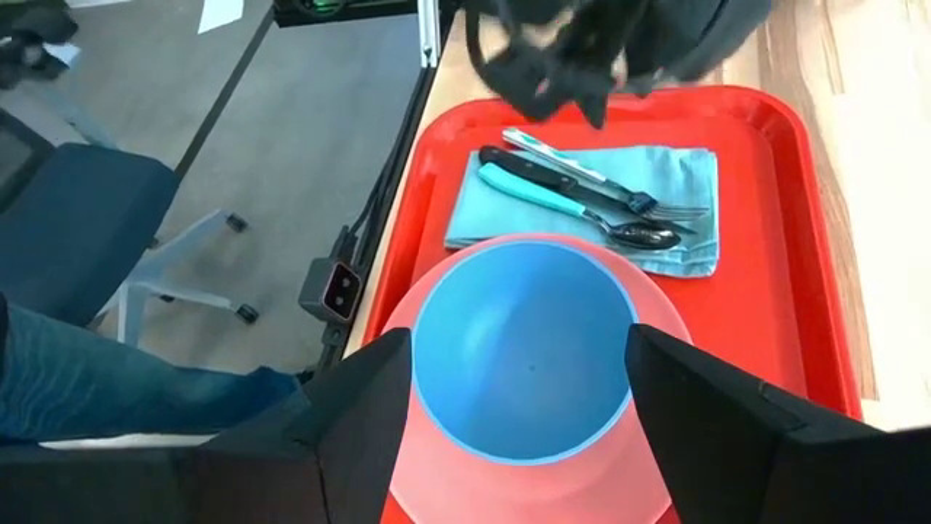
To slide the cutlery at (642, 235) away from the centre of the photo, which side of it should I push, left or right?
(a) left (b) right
a
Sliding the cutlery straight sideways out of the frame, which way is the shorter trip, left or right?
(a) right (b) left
a
